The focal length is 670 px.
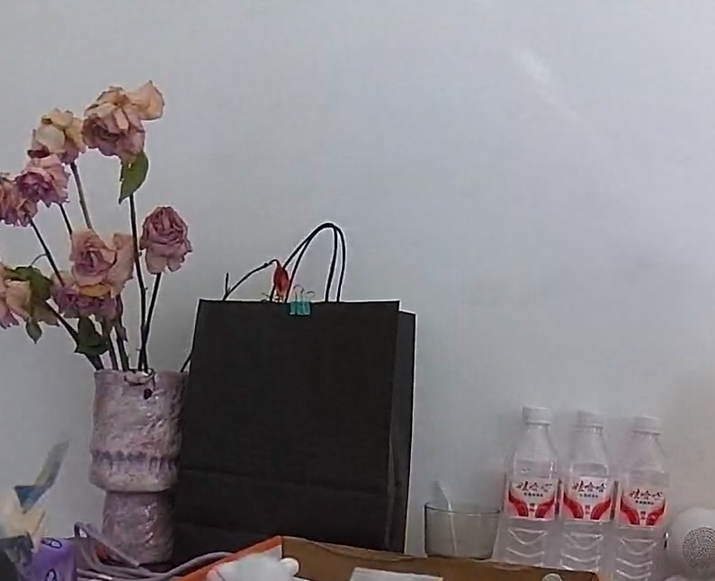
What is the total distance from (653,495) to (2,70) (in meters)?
1.258

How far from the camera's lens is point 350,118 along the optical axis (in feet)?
2.865

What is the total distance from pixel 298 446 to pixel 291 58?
54.9 cm

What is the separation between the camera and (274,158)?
892 millimetres

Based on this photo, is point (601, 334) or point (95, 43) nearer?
point (601, 334)

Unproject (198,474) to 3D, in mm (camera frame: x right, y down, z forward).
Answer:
(-182, 204, 724)

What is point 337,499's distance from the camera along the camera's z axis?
67.1cm

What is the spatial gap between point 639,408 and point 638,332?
0.290 feet

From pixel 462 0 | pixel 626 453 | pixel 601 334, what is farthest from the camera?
pixel 462 0

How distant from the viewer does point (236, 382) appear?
28.92 inches

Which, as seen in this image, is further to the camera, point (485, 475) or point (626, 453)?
point (485, 475)

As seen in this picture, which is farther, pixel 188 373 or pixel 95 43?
pixel 95 43

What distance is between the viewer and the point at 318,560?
24.82 inches

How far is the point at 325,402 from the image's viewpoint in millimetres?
697

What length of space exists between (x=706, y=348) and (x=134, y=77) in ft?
2.946

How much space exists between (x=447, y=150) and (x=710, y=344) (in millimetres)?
393

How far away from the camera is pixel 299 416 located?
70.3 centimetres

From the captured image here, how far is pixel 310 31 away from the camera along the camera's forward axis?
91.8 cm

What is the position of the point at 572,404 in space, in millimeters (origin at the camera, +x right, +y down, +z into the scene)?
(246, 123, 731)

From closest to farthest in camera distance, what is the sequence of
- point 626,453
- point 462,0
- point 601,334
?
point 626,453, point 601,334, point 462,0

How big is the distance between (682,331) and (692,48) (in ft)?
1.276

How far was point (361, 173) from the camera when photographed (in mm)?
854

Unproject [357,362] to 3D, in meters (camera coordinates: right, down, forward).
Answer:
(0.000, 0.075, 0.695)
